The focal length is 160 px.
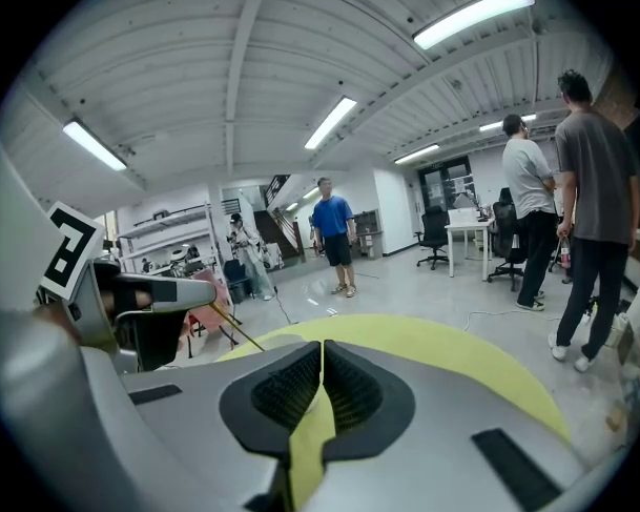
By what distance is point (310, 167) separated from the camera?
4.23m

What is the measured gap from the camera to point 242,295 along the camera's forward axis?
322.8cm

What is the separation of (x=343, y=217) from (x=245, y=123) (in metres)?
2.11

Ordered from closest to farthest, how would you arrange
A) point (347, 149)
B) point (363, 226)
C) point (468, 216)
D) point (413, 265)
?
1. point (468, 216)
2. point (413, 265)
3. point (347, 149)
4. point (363, 226)

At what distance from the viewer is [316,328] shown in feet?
1.40

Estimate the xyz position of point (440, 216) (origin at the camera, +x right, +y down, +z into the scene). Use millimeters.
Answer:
(2489, -846, 2785)

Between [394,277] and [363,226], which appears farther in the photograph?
[363,226]

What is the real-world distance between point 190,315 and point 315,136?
3059 mm

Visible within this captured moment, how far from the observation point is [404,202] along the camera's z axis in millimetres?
4771

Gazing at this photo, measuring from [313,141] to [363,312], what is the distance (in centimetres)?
284.4

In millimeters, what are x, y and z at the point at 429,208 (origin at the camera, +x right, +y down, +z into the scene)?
(2379, -1052, 3016)

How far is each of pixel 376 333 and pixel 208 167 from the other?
4413mm

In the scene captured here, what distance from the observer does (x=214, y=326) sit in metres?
1.47

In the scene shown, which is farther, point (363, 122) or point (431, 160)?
point (431, 160)

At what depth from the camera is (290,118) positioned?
7.503ft

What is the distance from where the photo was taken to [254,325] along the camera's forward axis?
6.777 ft

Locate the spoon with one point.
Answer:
[245, 333]

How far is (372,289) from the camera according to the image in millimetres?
2470
